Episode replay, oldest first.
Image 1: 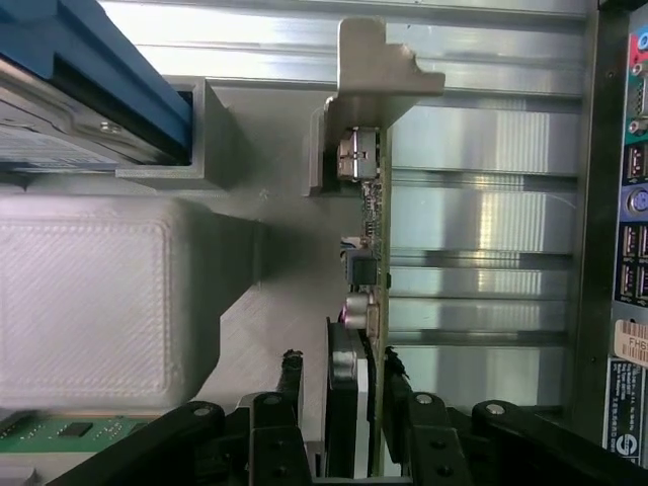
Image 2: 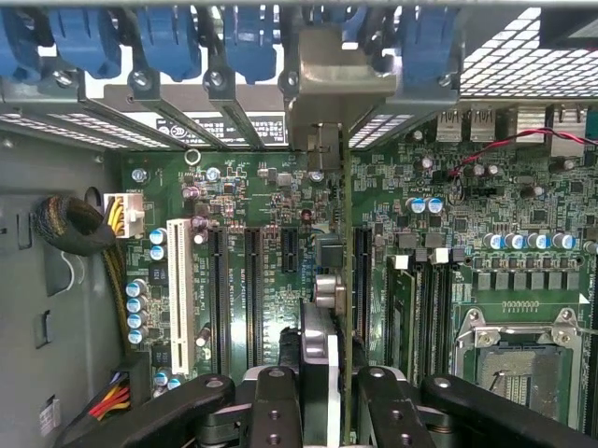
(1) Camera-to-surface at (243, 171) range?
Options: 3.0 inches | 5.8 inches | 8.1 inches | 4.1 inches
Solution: 8.1 inches
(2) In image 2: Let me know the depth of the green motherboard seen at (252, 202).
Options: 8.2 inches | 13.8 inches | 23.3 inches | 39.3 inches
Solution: 8.2 inches
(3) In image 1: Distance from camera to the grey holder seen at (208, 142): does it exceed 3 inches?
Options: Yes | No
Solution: Yes
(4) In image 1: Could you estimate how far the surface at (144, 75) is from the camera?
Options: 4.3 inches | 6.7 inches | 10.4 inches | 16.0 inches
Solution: 4.3 inches
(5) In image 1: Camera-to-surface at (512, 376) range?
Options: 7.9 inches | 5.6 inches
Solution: 7.9 inches
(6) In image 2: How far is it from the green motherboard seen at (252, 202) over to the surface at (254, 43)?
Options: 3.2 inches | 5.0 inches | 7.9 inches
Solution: 5.0 inches
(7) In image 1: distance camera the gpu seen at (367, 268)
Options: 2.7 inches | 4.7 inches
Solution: 4.7 inches
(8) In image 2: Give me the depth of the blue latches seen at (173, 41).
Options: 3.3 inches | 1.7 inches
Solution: 3.3 inches
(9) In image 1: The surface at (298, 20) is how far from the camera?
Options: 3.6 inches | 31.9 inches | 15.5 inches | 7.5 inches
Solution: 7.5 inches
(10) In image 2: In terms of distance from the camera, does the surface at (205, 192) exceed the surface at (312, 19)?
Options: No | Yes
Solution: Yes
